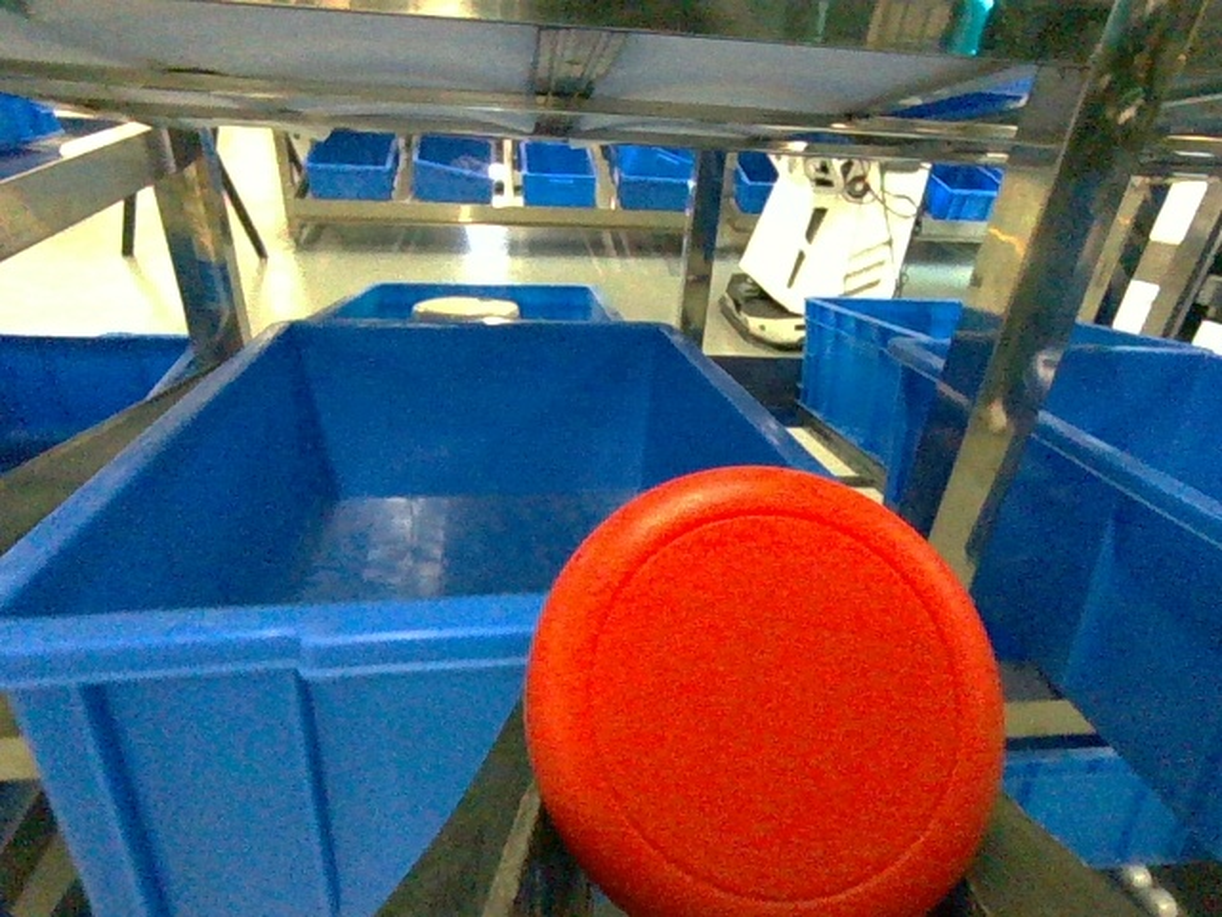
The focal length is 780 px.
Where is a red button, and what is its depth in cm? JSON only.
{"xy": [764, 694], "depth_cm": 6.2}
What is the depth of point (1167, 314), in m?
1.170
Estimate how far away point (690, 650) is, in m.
0.062
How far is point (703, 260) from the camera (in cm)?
106.2
